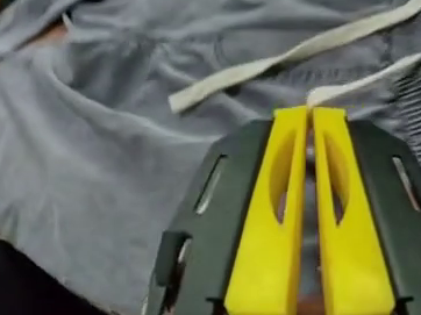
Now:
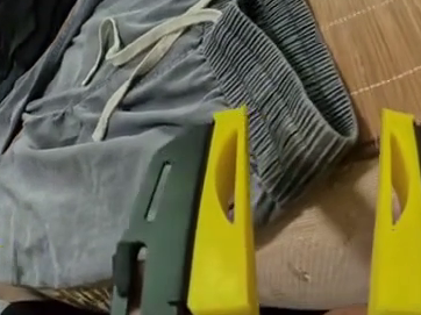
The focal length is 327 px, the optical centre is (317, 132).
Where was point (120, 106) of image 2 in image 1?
[230, 88]
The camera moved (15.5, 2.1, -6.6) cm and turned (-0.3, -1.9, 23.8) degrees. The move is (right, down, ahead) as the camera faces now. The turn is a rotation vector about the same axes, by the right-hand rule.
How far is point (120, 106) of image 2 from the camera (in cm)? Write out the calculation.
In image 1: (230, 88)
Lens distortion: too large to triangulate
Depth: about 33.6 cm
